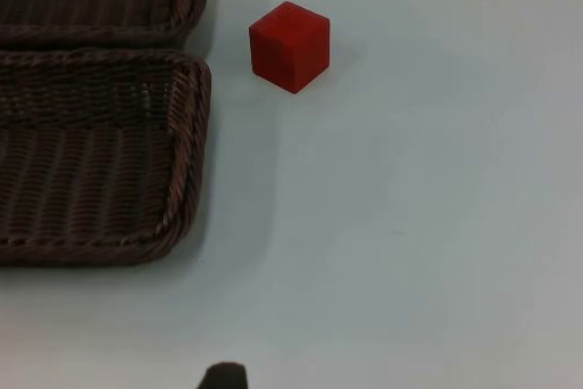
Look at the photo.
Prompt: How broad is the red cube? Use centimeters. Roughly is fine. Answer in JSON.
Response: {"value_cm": 7}

